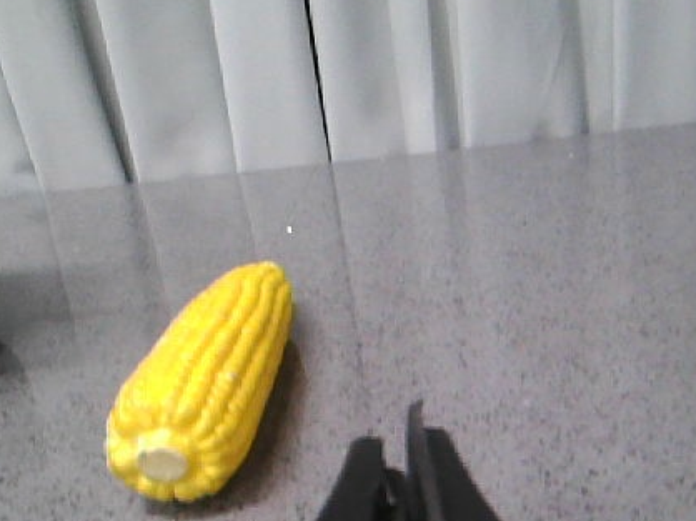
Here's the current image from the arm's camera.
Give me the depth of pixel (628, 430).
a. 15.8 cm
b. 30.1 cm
b. 30.1 cm
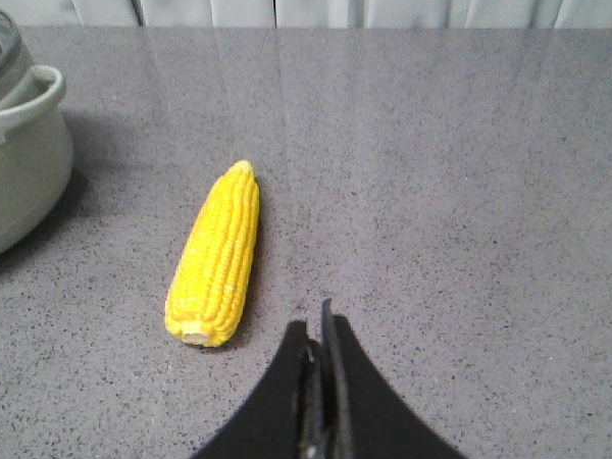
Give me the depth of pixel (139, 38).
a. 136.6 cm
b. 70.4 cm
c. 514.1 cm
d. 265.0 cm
b. 70.4 cm
